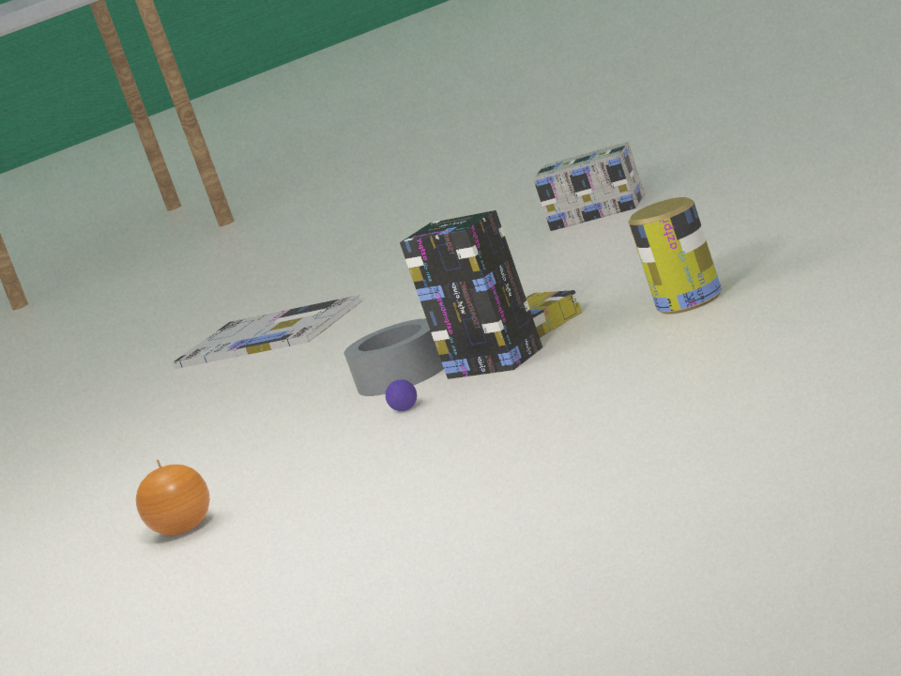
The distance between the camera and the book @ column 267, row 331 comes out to 3.08 m.
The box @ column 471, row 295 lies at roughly 2.53 m from the camera.
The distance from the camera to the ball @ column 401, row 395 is 2.51 m.
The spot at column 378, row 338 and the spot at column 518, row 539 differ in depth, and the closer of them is the spot at column 518, row 539.
